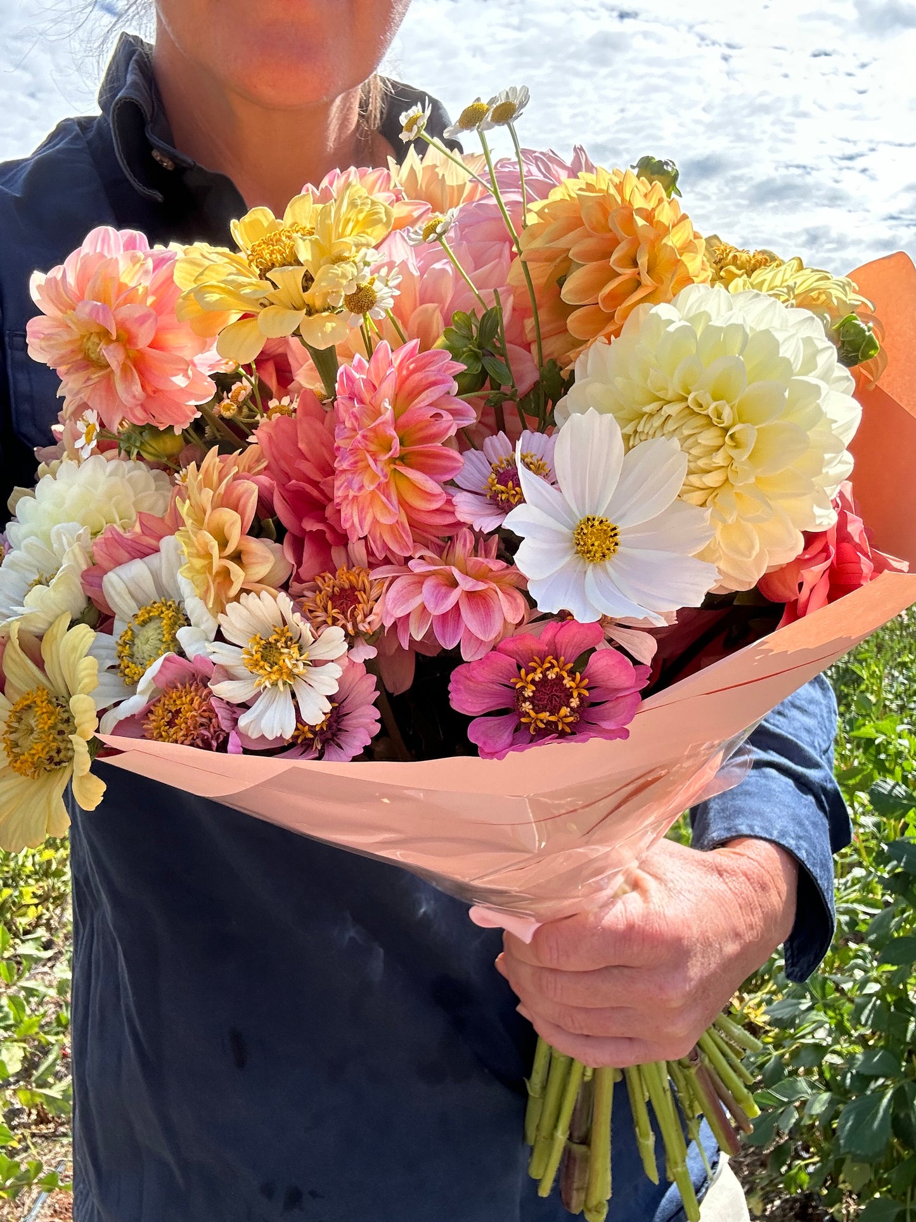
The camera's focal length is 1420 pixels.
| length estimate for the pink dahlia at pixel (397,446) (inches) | 2.9 |
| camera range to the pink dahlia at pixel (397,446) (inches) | 19.0 |
